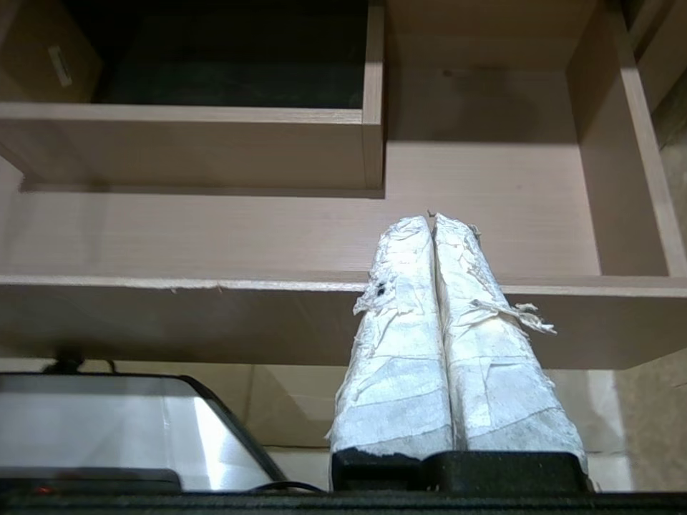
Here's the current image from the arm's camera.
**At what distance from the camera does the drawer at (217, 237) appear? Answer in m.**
Looks like 0.495 meters.

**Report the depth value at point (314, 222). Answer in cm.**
Looks like 49.3 centimeters.

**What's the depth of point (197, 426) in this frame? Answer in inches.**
It's about 17.3 inches away.

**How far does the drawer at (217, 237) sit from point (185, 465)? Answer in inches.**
It comes to 8.7 inches.

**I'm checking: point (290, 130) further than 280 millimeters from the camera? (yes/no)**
yes

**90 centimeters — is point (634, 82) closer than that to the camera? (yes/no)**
yes

